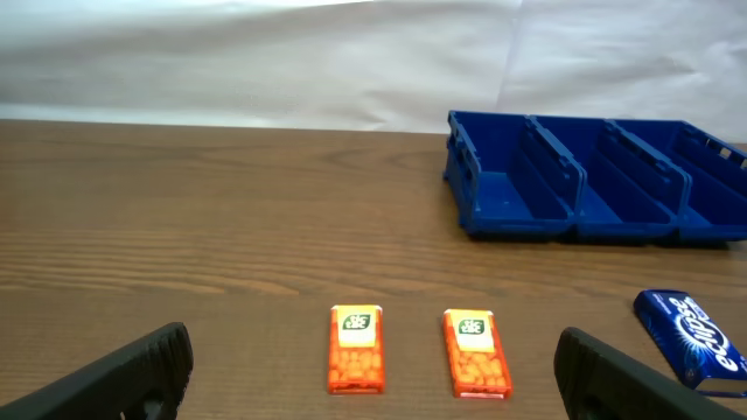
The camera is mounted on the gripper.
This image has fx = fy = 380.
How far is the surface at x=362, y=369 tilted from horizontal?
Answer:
9°.
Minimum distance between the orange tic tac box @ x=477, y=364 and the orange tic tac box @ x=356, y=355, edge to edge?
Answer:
5 centimetres.
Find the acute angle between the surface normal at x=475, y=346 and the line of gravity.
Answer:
2°.
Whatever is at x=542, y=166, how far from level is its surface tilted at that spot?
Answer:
89°.
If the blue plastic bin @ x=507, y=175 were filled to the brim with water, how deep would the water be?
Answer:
8 centimetres.
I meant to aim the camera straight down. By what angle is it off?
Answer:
55°.
